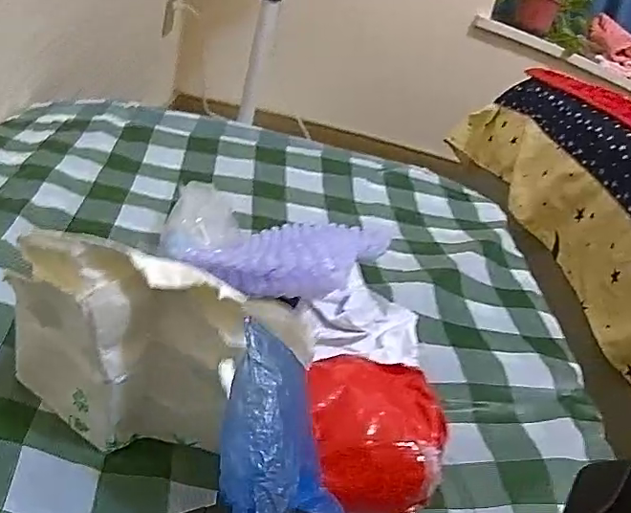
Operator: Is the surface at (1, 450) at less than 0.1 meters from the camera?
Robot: no
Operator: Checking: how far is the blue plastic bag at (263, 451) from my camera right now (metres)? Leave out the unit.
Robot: 0.108
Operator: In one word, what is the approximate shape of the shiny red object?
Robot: Round
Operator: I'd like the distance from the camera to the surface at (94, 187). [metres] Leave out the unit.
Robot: 0.410
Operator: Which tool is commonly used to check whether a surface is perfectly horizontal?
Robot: A spirit level
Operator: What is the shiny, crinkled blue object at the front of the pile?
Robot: A plastic bag
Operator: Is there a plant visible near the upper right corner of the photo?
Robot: Yes, a potted plant is visible there.
